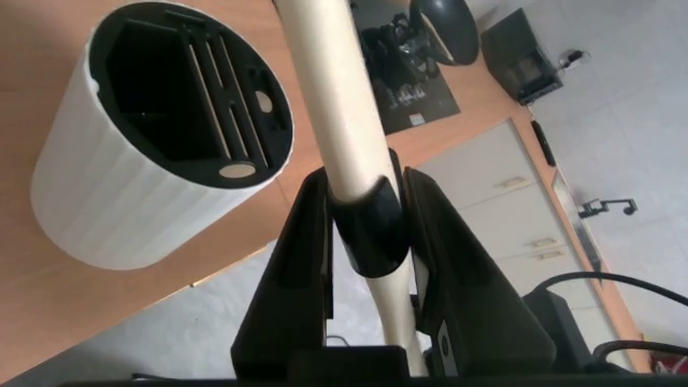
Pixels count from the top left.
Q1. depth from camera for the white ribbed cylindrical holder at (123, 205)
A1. around 23cm

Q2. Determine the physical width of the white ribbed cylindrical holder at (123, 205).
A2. around 13cm

